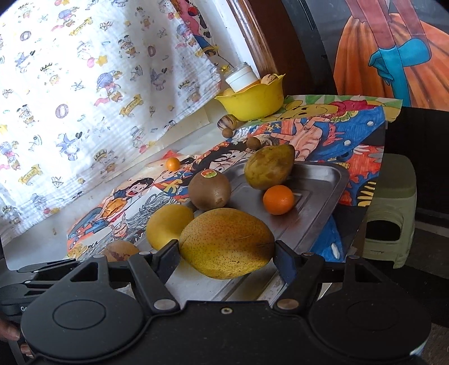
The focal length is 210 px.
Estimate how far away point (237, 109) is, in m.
0.56
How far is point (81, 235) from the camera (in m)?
0.39
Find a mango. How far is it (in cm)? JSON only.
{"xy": [225, 242], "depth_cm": 11.7}
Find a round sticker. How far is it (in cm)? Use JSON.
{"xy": [209, 173], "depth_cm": 28.1}
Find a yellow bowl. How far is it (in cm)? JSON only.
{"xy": [261, 100], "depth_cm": 51.6}
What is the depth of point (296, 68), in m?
0.67
